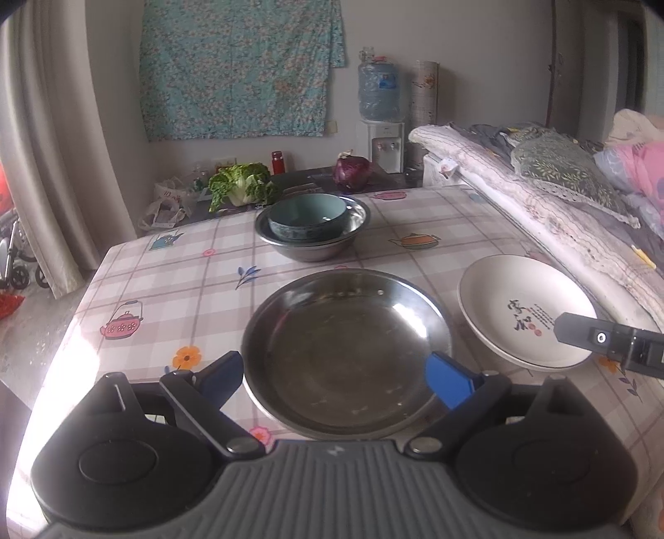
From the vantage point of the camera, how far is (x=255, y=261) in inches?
17.59

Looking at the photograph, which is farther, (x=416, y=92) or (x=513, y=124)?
(x=416, y=92)

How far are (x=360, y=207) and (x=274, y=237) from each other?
13.8cm

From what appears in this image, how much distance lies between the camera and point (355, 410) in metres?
0.256

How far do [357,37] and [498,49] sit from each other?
1.118 m

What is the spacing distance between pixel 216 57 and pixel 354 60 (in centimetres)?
91.2

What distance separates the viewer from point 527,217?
0.483m

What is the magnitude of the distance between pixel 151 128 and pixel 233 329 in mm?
2089

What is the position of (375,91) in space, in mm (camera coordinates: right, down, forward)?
(259, -1201, 1658)

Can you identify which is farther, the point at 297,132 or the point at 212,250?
the point at 297,132

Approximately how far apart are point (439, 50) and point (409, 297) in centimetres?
221.6

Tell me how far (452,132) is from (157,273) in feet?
2.724

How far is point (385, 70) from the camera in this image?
1.566 meters

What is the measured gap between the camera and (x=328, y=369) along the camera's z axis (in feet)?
0.962

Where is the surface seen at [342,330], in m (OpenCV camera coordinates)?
(0.009, 0.051, 0.329)

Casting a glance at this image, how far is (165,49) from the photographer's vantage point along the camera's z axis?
1.350m

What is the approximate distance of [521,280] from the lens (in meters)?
0.352

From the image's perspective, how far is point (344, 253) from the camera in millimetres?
445

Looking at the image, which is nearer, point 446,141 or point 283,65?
point 446,141

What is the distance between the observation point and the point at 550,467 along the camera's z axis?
1.72 inches

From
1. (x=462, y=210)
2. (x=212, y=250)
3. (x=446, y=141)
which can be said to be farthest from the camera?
(x=446, y=141)

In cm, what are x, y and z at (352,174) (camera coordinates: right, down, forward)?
(4.3, -25.6, 70.4)

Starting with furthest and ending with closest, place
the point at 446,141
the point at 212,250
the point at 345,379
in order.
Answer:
the point at 446,141
the point at 212,250
the point at 345,379
